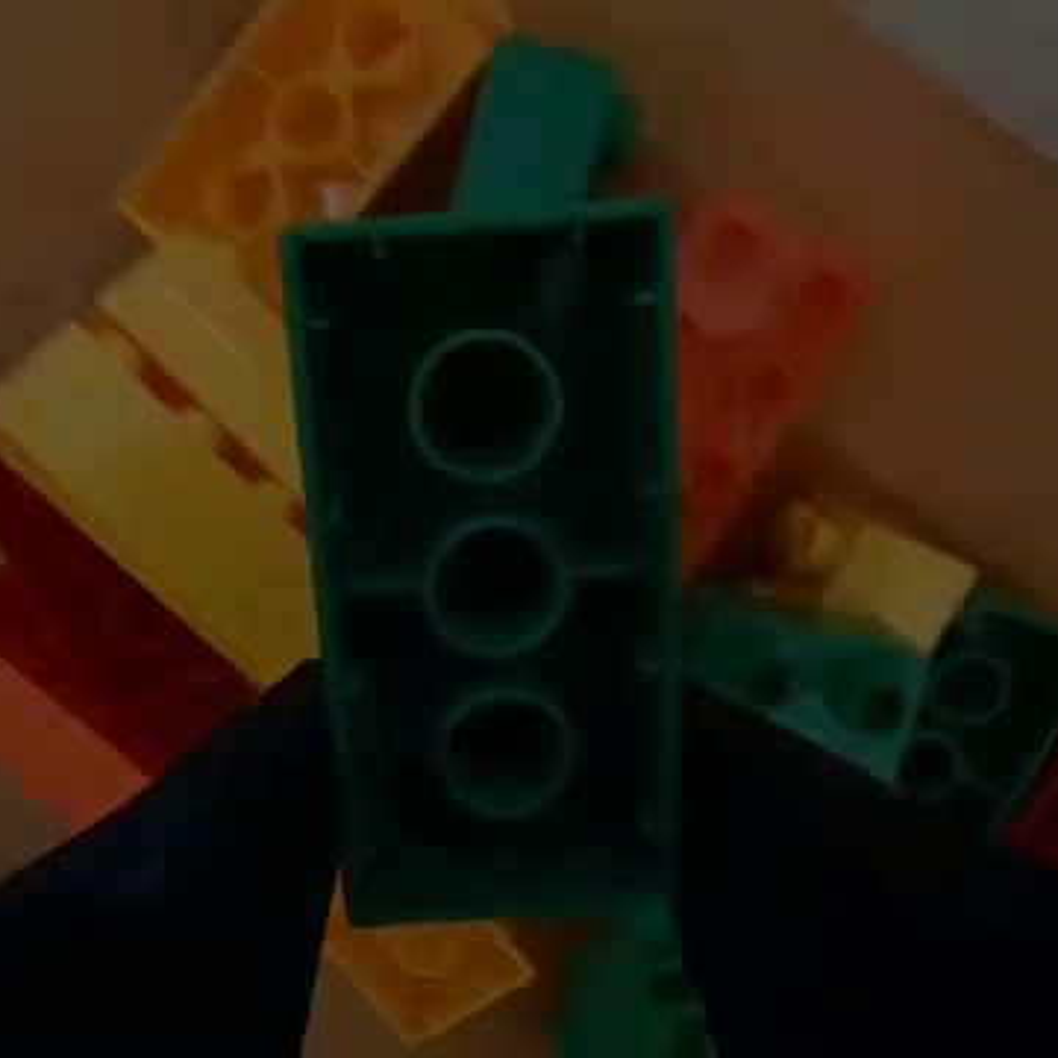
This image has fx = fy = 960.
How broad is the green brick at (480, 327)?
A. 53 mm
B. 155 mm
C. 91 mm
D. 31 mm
D.
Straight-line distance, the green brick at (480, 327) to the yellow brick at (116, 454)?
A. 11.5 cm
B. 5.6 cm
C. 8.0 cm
C.
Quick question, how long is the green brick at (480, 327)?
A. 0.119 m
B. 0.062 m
B.
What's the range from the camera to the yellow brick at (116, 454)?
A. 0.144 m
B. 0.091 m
A.
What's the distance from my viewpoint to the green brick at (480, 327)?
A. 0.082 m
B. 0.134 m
A.
